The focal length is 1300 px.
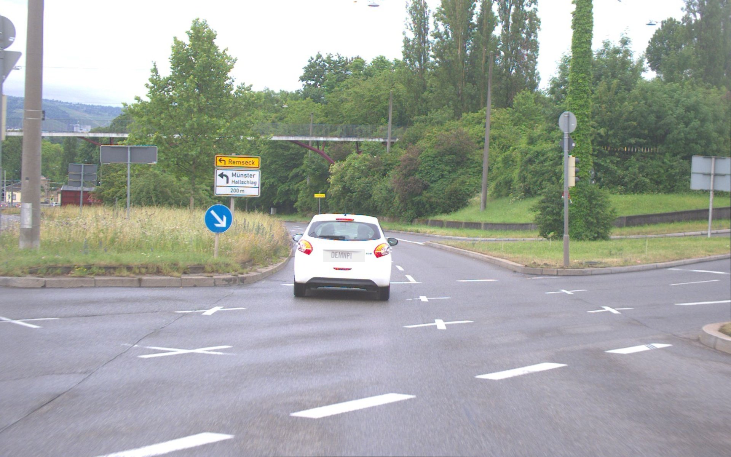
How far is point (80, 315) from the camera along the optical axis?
56.7 feet

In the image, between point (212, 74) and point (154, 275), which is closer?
point (154, 275)

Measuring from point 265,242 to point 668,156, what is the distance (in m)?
52.1

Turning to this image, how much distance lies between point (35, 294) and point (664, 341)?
9377 millimetres

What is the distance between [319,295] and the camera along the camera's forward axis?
23.4m

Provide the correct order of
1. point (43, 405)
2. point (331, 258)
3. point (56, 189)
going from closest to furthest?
point (43, 405), point (331, 258), point (56, 189)

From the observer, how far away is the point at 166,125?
2639 inches

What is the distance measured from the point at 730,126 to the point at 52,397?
7384 cm

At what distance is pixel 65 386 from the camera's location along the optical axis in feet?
36.0

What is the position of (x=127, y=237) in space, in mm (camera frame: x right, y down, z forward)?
(-5186, 295, 28725)

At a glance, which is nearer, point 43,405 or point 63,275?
point 43,405

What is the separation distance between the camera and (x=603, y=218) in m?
56.5

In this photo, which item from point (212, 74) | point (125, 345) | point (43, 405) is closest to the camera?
point (43, 405)

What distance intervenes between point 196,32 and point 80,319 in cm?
5086

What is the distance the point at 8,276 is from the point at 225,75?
45316 millimetres

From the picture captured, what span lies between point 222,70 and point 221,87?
0.84 m

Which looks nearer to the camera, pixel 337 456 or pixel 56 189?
pixel 337 456

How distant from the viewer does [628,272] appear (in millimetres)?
36358

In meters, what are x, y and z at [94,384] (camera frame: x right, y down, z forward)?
(-2.30, 1.36, 11.17)

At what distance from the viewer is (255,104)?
6712 centimetres

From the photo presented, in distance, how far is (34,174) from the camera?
2605 cm

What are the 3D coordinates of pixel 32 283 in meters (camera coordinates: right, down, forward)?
(-5.30, 0.95, 20.90)

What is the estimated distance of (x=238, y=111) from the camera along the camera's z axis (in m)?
66.3
